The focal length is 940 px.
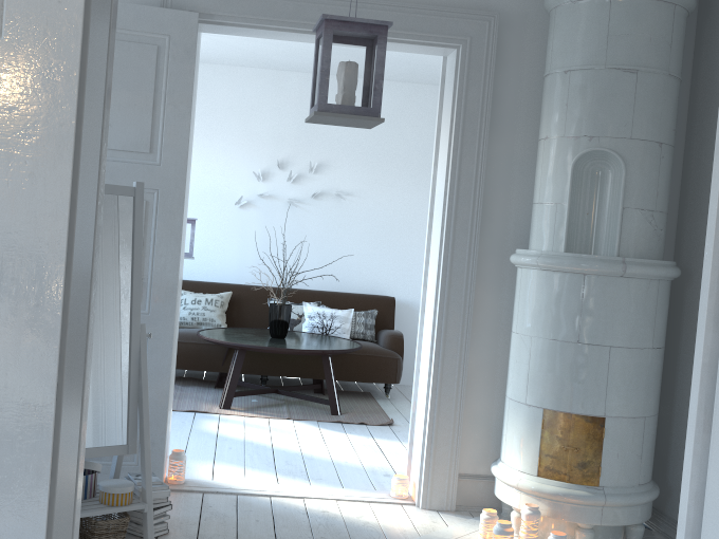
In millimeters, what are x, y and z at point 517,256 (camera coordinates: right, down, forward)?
(743, -62, 4465)

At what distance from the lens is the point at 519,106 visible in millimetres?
4773

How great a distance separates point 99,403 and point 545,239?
7.02 feet

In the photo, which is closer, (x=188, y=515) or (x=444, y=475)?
(x=188, y=515)

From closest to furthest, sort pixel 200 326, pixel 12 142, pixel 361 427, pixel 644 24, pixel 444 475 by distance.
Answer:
1. pixel 12 142
2. pixel 644 24
3. pixel 444 475
4. pixel 361 427
5. pixel 200 326

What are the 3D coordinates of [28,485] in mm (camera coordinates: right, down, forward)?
(-544, 355, 1510)

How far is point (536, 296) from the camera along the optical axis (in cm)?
437

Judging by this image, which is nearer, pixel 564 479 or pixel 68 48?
pixel 68 48

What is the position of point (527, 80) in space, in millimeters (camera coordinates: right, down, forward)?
(841, -950, 4772)

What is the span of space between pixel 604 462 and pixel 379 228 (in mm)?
4740

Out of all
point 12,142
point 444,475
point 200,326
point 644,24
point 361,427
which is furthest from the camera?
point 200,326

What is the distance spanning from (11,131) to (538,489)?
11.0ft

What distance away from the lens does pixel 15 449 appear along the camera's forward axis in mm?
1502

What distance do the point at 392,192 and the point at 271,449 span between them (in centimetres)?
361

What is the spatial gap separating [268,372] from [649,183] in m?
4.14

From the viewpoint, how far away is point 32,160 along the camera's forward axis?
1484 millimetres

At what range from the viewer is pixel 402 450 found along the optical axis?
19.8 feet

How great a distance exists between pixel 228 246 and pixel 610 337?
4938 millimetres

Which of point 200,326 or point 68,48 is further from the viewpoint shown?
point 200,326

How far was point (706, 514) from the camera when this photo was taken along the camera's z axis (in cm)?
197

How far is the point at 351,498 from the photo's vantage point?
15.7ft

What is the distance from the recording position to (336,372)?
773cm

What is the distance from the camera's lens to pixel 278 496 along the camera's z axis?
4705mm
